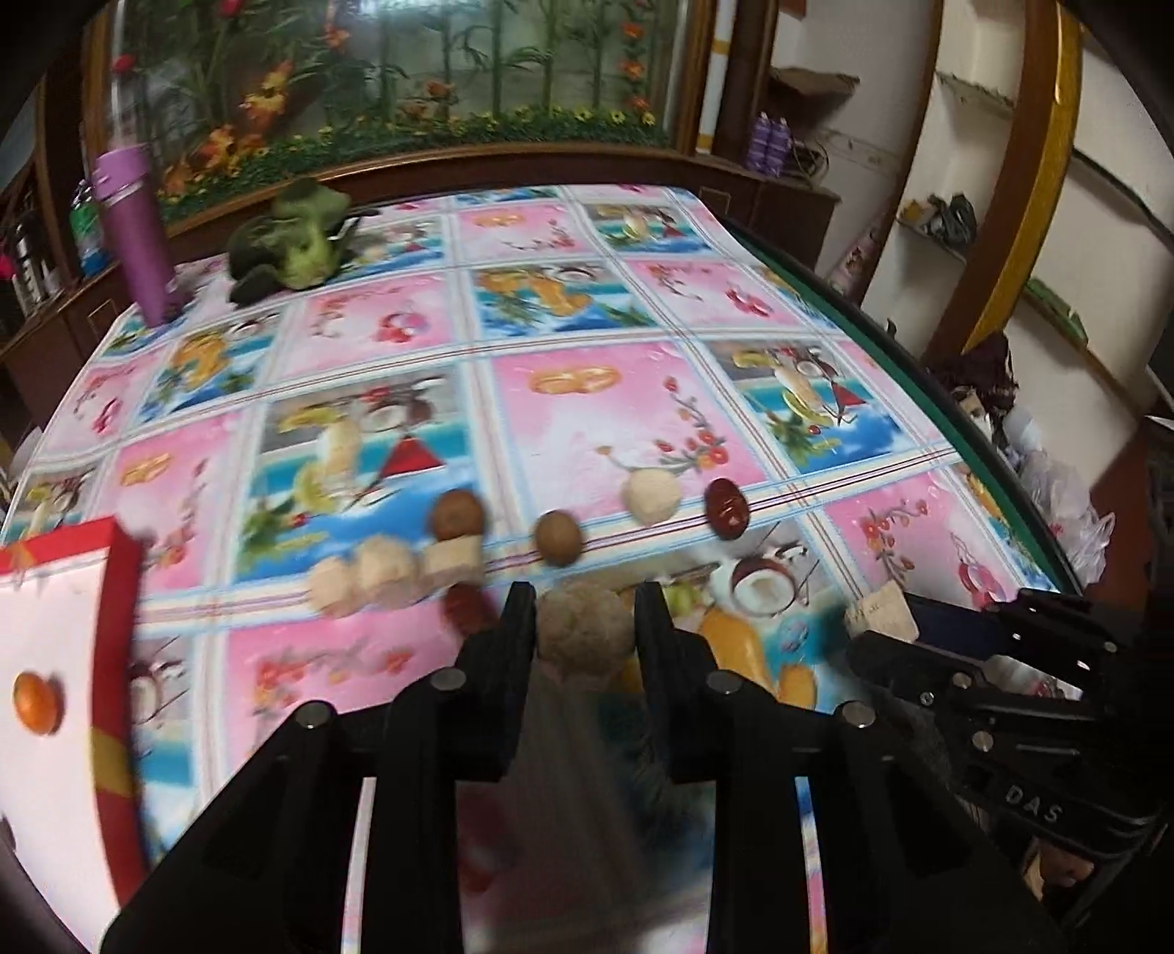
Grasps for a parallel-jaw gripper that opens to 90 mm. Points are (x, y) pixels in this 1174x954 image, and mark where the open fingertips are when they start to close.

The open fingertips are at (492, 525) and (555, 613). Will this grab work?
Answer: No

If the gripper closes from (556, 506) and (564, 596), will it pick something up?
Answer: Yes

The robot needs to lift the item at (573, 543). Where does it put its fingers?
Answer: [[507, 544], [612, 553]]

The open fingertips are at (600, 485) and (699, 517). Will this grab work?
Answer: Yes

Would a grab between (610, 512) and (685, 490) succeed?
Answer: Yes

